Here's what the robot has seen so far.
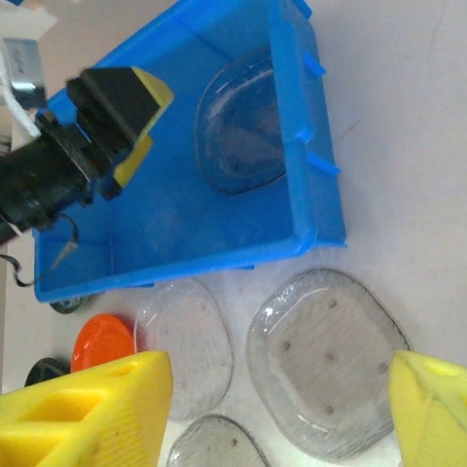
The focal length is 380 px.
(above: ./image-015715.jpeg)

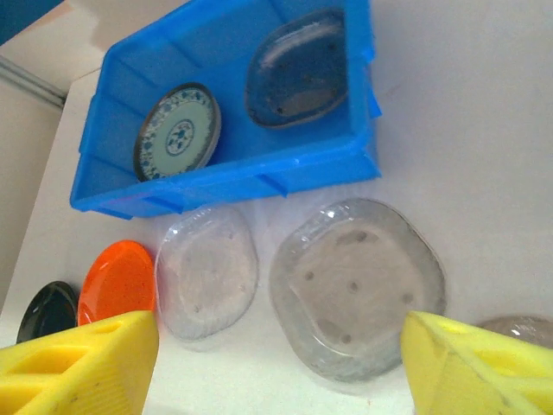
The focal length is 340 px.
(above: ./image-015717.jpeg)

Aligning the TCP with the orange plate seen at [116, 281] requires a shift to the left.
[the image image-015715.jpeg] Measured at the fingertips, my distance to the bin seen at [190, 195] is 36.7 centimetres.
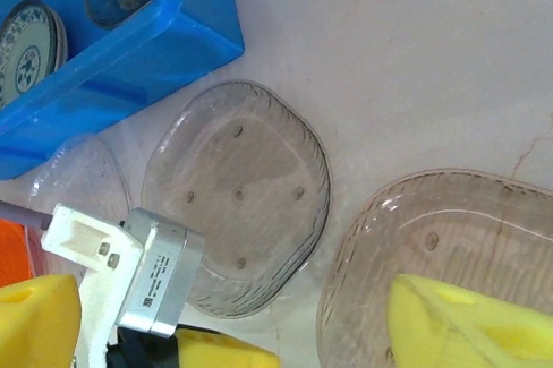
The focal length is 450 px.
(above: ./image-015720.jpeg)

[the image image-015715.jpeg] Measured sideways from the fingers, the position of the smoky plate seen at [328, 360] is 4.3 centimetres right.
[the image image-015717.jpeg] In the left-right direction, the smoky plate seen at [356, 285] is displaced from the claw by 7.0 centimetres right.
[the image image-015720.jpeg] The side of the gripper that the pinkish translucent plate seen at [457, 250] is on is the right.
